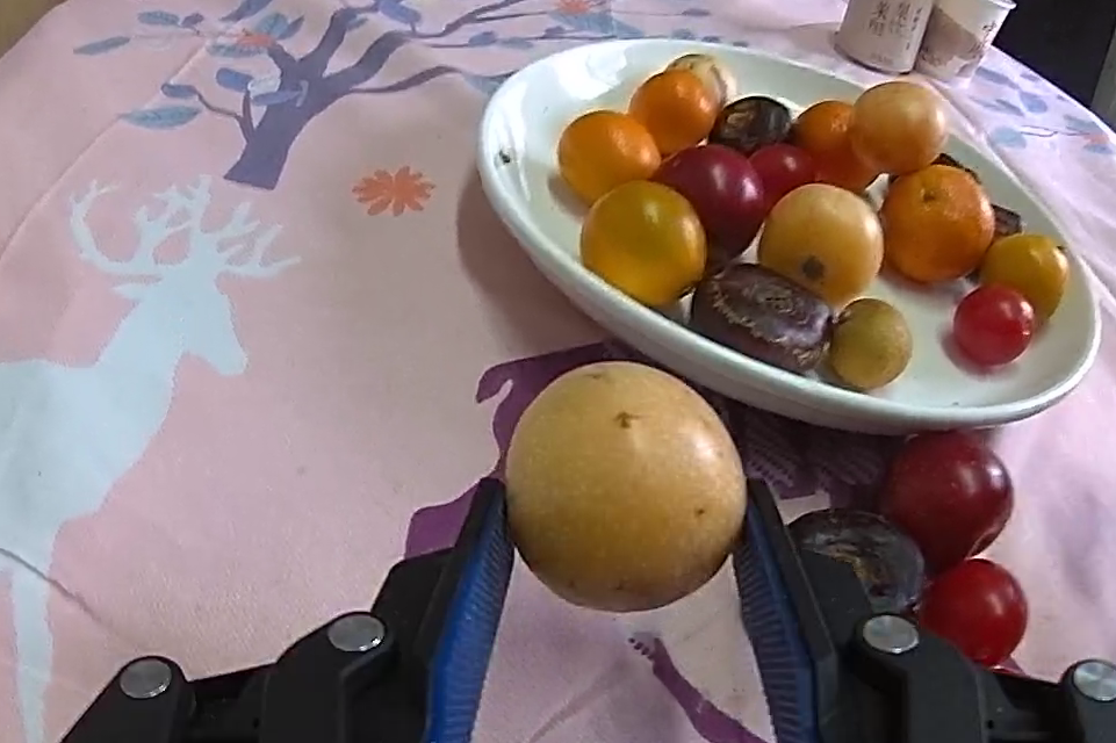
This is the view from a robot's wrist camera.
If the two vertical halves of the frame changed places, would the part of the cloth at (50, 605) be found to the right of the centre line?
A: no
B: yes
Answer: B: yes
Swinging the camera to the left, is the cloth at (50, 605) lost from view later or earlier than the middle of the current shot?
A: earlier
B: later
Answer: B: later
